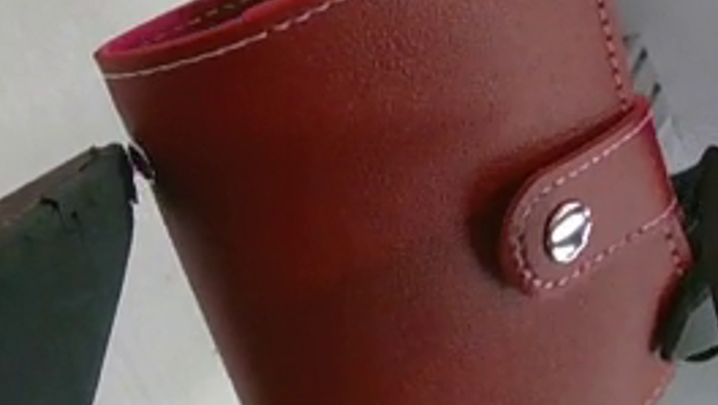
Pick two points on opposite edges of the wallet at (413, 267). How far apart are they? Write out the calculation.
Actual size ≈ 7.6 cm
Edges: (218, 350), (661, 163)
Size in pixels = √((661 - 218)² + (350 - 163)²) = 481 px
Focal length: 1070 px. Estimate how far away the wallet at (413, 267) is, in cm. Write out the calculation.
Depth = focal length · actual size / size in pixels = 1070 · 7.6 / 481 = 16.9 cm
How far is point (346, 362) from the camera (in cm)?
15.6
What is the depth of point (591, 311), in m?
0.175
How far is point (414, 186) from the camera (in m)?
0.153
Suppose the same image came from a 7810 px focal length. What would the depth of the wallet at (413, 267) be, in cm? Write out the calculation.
Depth = focal length · actual size / size in pixels = 7810 · 7.6 / 481 = 123.4 cm
